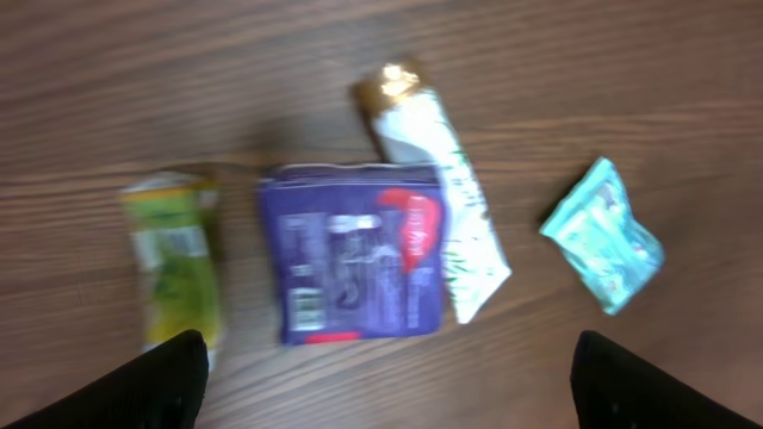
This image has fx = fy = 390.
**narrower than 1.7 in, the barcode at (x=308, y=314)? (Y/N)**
Y

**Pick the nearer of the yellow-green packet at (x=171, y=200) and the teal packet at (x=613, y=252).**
the yellow-green packet

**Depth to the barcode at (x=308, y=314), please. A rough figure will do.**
10 in

